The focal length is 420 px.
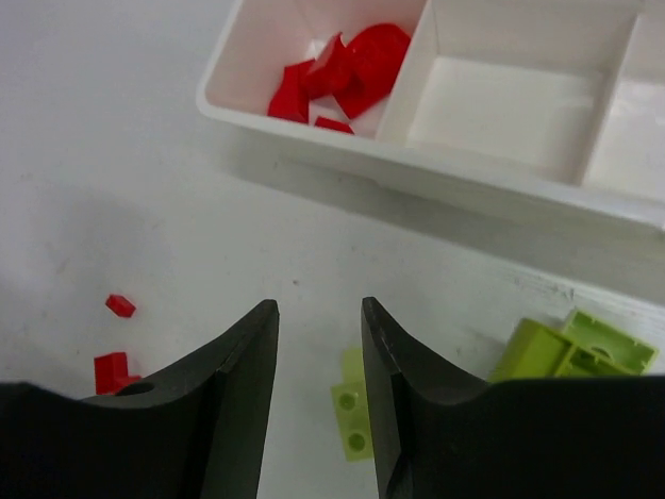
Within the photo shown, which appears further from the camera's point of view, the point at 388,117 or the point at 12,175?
the point at 12,175

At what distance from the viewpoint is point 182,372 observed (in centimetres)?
8.4

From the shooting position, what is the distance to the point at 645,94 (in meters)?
0.192

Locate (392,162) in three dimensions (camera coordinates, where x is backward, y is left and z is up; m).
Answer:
(-0.166, -0.023, 0.034)

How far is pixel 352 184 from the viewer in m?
0.236

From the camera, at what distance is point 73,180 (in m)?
0.313

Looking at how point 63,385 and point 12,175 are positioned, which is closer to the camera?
point 63,385

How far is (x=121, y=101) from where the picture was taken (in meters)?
0.313

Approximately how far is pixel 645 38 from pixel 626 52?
22 millimetres

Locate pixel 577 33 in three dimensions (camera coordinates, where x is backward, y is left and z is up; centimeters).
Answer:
(-18.4, -10.8, 9.5)

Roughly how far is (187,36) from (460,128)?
0.212 meters

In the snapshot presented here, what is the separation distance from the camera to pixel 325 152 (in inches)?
7.55

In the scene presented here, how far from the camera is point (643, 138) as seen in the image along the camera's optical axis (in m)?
0.188

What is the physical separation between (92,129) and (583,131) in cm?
32.6

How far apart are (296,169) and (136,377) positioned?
159 mm

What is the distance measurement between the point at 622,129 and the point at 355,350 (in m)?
0.162

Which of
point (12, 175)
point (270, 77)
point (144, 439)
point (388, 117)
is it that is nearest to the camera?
point (144, 439)

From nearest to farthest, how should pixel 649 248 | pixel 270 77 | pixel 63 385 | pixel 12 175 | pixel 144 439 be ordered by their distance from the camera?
1. pixel 144 439
2. pixel 649 248
3. pixel 270 77
4. pixel 63 385
5. pixel 12 175

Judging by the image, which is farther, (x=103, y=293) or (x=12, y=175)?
(x=12, y=175)

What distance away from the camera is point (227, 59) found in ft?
0.686

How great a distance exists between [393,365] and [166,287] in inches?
8.36

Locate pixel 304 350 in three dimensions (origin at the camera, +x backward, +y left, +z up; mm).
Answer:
(-225, 15, -54)

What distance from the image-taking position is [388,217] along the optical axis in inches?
8.84
